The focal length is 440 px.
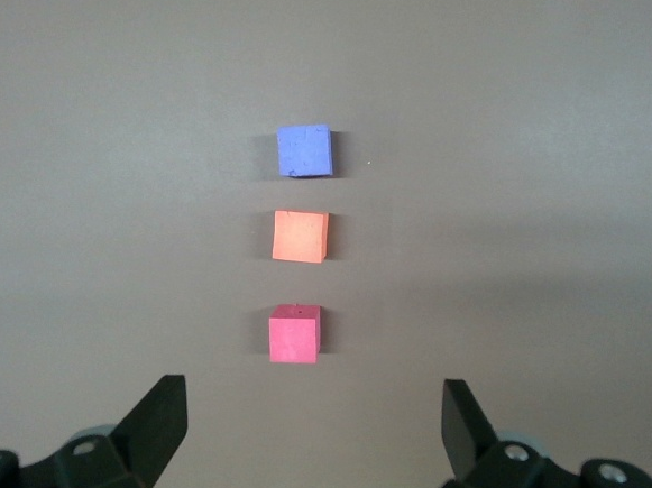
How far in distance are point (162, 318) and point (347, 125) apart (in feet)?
1.231

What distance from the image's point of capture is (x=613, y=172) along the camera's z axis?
553 mm

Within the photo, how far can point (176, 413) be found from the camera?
0.482 ft

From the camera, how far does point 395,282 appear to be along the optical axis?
0.596 meters

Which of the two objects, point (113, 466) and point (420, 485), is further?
point (420, 485)

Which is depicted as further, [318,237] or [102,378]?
[102,378]

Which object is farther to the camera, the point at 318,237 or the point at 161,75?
the point at 161,75

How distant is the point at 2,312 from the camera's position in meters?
0.645

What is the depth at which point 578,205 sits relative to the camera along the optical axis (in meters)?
0.563

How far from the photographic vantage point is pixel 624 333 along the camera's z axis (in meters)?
0.580

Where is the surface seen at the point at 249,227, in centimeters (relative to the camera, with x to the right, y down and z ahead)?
(-10.4, -2.3, 60.1)

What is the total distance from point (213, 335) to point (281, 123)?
0.311m

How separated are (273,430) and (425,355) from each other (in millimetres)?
249

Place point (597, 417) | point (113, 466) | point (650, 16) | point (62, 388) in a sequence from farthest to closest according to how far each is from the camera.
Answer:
1. point (62, 388)
2. point (597, 417)
3. point (650, 16)
4. point (113, 466)

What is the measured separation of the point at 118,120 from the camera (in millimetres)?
595

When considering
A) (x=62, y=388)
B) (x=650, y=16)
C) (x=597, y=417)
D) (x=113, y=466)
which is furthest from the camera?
(x=62, y=388)

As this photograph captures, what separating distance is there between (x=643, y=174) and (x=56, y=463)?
2.203 feet

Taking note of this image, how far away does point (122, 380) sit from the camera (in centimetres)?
64.7

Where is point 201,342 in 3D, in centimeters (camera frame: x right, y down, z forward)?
(-17.8, 14.1, 63.0)

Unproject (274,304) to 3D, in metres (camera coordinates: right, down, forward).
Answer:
(-0.072, 0.085, 0.614)

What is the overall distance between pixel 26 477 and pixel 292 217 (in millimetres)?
439

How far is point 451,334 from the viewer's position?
599mm

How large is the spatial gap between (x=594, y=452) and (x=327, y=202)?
52.2 centimetres
